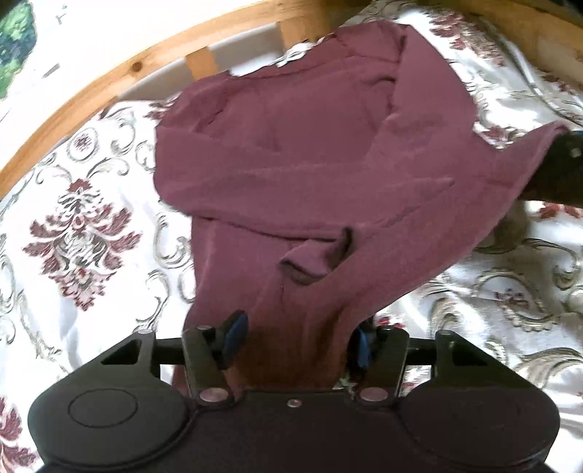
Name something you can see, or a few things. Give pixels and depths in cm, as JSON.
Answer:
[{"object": "flowery bedspread", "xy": [80, 226], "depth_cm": 26.6}, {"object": "wooden bed rail", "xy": [91, 91], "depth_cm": 31.8}, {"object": "dark red shirt", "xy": [292, 153], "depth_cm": 28.2}]

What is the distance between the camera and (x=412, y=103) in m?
0.28

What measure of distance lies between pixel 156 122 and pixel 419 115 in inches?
15.53

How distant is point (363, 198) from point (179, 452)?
0.22 meters

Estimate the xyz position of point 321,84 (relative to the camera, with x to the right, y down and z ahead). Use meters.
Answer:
(0.035, -0.223, 0.316)

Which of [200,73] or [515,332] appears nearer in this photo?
[515,332]

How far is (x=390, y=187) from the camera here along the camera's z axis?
0.22m

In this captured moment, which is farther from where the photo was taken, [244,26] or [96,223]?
[244,26]

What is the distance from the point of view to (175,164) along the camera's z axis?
0.31m

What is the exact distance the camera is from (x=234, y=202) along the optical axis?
0.26m

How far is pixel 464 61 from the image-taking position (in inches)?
10.97

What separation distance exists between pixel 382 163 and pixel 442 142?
7.5cm

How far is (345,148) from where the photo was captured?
10.93 inches

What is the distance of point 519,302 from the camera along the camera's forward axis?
0.15 meters

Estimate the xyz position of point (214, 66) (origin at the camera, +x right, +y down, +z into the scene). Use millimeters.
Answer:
(-149, -341, 403)

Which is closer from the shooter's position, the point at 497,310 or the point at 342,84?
the point at 497,310

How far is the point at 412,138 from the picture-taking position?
26.5cm

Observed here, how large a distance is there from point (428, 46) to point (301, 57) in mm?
214
